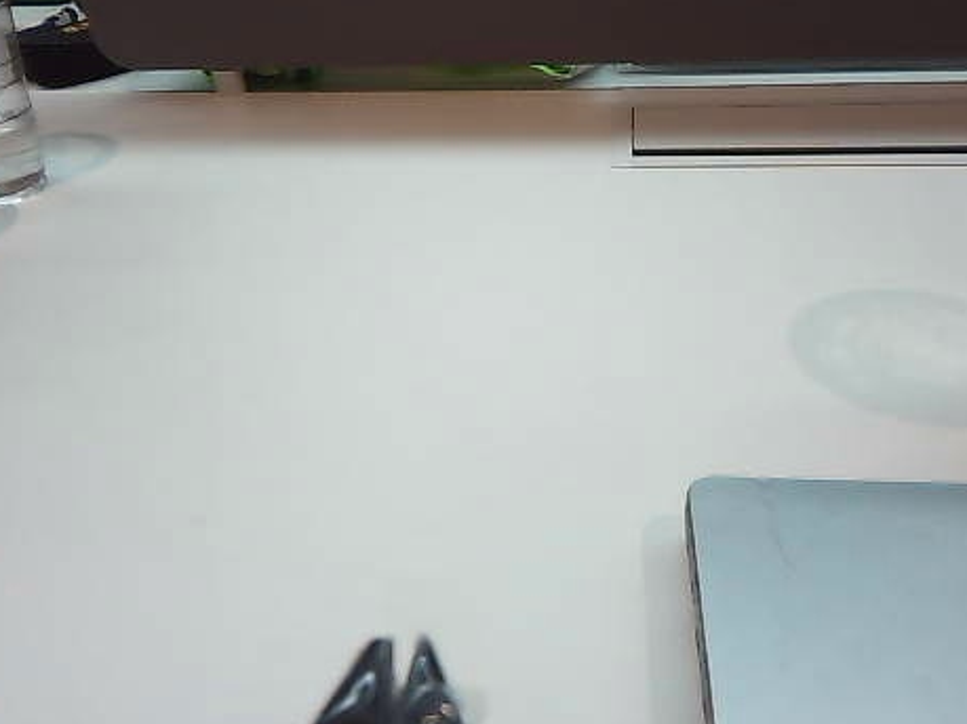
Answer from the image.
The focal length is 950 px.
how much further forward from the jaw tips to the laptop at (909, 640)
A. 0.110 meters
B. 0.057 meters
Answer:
A
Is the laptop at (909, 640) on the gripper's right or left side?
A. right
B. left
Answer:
A
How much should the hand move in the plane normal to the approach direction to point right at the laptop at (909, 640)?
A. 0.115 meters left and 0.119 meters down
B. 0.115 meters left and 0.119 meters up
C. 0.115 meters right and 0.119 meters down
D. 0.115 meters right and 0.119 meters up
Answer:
C
